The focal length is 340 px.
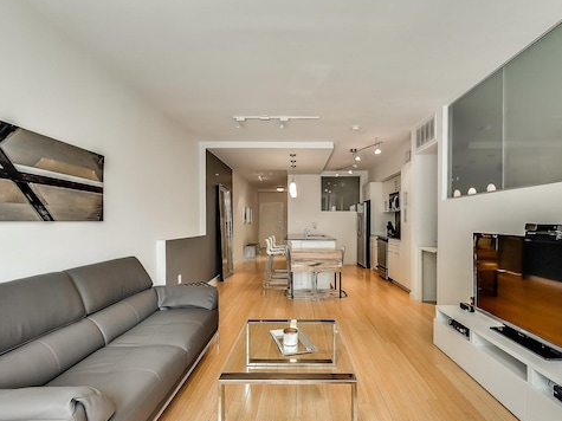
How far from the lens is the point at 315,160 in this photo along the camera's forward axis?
7.37 meters

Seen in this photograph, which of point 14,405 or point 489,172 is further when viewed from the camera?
point 489,172

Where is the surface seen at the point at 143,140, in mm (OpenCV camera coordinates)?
(-1625, -836, 4105)

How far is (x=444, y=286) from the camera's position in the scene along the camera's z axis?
13.5ft

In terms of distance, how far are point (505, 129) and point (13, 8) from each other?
3.97 metres

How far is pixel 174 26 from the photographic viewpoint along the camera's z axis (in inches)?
103

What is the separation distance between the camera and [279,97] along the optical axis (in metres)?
3.99

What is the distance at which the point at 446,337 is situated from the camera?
10.2ft

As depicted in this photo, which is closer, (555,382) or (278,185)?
(555,382)

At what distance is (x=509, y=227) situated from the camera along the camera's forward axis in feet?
9.51

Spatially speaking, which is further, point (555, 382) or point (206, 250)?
point (206, 250)

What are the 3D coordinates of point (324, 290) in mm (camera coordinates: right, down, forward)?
(818, 1468, 6088)

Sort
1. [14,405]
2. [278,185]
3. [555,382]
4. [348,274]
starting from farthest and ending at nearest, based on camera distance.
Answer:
[278,185] → [348,274] → [555,382] → [14,405]

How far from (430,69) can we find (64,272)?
357 cm

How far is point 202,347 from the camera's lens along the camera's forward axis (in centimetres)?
288

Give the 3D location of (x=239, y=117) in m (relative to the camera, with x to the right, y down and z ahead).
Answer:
(-0.56, -1.28, 4.71)

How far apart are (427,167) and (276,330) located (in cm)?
401

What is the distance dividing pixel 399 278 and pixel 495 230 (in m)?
3.40

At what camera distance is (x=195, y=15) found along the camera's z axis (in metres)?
2.47

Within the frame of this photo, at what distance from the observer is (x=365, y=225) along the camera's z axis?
9.00 m

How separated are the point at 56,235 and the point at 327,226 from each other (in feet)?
25.7

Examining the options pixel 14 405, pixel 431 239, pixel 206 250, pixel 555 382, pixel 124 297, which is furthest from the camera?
pixel 206 250

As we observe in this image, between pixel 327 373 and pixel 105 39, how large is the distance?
3.03 metres
